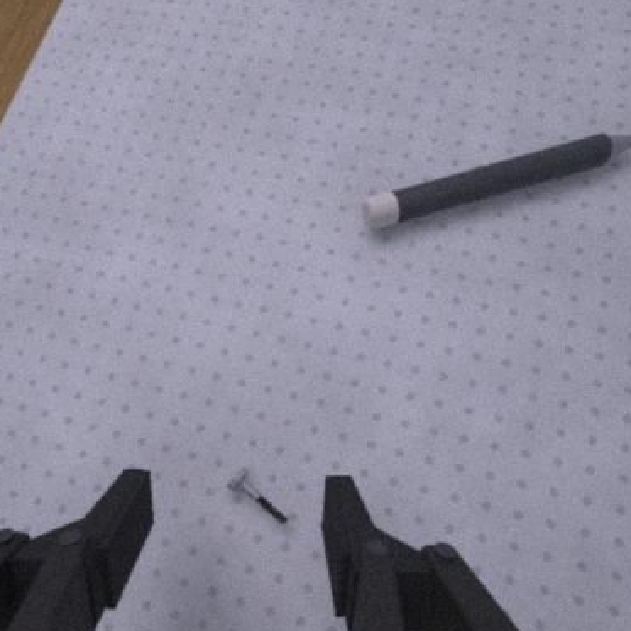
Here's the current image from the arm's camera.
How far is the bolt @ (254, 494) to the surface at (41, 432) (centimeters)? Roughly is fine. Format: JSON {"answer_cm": 10}
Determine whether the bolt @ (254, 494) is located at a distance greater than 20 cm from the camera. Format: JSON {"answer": false}
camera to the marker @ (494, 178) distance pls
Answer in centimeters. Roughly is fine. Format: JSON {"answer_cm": 18}
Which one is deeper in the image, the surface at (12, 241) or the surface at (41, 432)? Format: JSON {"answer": "surface at (12, 241)"}
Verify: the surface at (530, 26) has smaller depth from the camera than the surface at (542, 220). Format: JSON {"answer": false}
